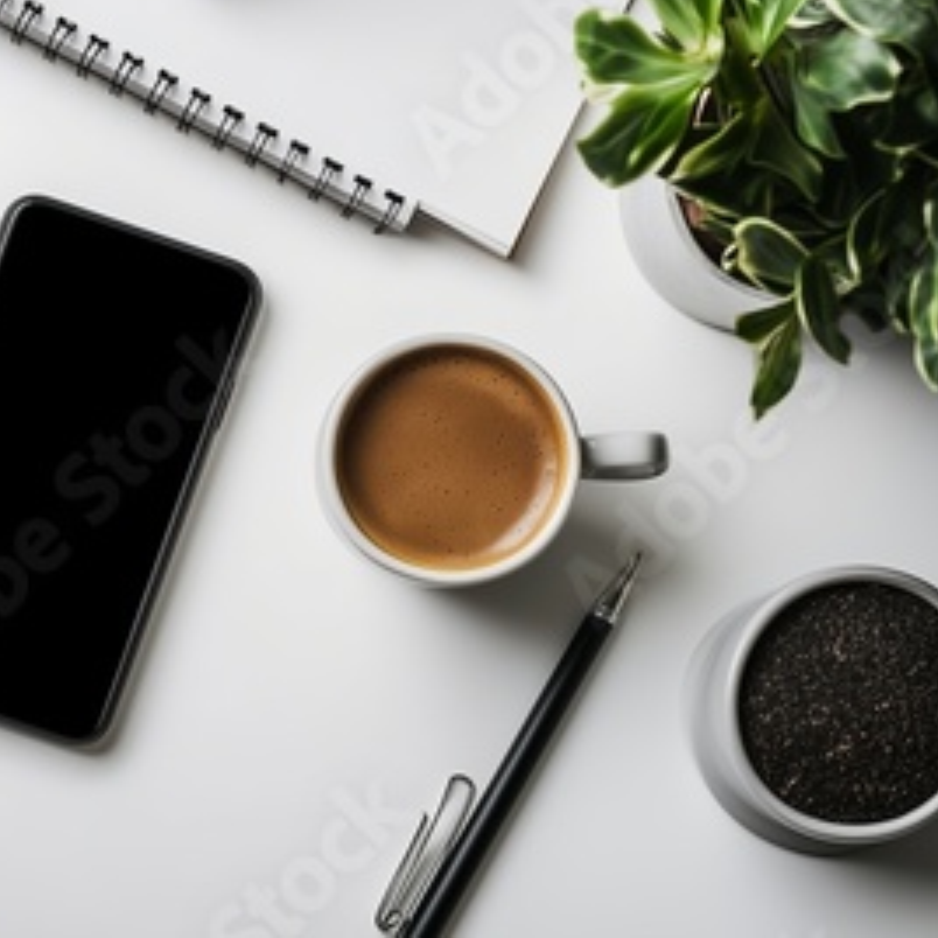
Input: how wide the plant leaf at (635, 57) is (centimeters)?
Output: ~1.8 centimeters
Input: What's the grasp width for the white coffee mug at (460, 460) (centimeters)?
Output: ~7.2 centimeters
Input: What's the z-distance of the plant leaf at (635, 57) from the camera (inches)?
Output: ~26.2 inches
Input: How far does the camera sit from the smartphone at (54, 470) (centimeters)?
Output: ~79.2 centimeters
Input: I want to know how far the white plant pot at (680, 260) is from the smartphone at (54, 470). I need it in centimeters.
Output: ~19.4 centimeters
